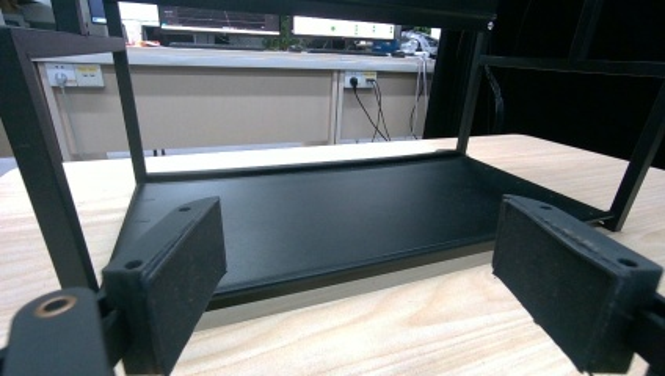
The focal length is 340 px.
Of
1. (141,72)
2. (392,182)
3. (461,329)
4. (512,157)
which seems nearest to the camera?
(461,329)

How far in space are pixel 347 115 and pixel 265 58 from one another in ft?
1.492

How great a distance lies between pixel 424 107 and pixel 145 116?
126.1 cm

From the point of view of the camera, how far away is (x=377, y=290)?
0.657 ft

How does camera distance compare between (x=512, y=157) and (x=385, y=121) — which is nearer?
(x=512, y=157)

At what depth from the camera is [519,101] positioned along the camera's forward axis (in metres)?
1.284

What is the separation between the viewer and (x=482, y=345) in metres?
0.166

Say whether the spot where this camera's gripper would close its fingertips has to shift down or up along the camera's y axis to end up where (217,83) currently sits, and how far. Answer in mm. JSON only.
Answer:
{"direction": "up", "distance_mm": 425}

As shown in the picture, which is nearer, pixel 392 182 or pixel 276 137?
pixel 392 182

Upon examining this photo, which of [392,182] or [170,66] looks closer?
[392,182]

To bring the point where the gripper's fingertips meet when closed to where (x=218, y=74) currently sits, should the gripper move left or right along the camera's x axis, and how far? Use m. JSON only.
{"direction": "left", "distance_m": 0.457}

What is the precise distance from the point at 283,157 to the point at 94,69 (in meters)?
1.148

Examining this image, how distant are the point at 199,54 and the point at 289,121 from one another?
0.444 metres

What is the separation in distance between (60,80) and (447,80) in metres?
1.418

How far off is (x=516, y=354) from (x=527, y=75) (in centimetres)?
134.0

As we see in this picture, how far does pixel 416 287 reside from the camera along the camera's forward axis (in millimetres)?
204

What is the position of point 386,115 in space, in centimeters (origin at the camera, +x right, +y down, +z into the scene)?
(26.6, -36.0, 167.3)

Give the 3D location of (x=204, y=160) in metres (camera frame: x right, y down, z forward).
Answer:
(-0.154, -0.034, 0.411)

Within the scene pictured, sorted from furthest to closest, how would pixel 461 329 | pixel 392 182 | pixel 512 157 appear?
pixel 512 157 > pixel 392 182 > pixel 461 329

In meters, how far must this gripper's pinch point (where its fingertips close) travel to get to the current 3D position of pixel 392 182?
0.221

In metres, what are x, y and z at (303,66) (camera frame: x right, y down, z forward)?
(-0.117, -0.495, 1.381)

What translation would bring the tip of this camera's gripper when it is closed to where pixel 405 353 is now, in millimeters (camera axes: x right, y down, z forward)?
(25, 70, 46)

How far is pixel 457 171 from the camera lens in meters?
0.367

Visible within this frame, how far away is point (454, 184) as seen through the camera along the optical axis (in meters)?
0.333

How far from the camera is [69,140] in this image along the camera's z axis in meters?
1.275

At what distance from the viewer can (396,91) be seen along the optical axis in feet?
5.345

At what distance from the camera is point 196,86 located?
4.377 ft
